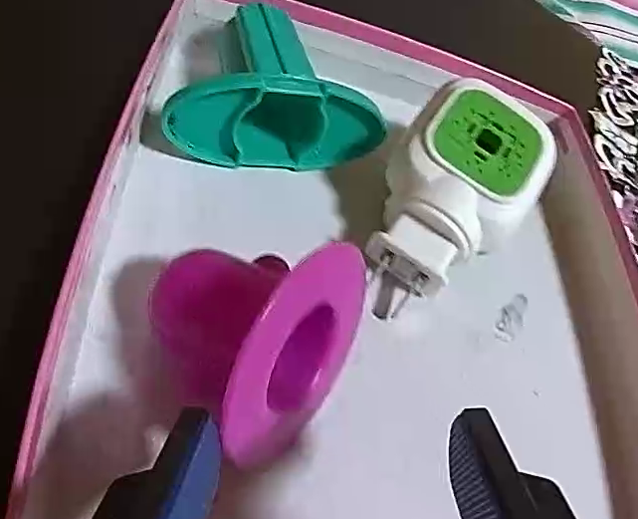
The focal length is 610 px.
Operator: camera distance: pixel column 38, row 92 less than pixel column 309, row 343? (yes/no)
Robot: no
Operator: What depth would a depth sensor at the camera report for pixel column 423, row 170?
Robot: Maybe 18.5 cm.
Operator: For this image, determine the depth of pixel column 413, row 197.
Robot: Its depth is about 18.5 cm.
Operator: Pixel column 331, row 101 — depth?
Robot: The depth is 19.8 cm.
Operator: How far does the camera sit from pixel column 599, row 278?
Robot: Its depth is about 22.7 cm.
Operator: camera to pixel column 51, row 22 distance pls
Robot: It's 22.0 cm away.
Operator: Next, the distance between pixel column 51, row 22 and pixel column 423, row 170.
Robot: Just about 16.2 cm.
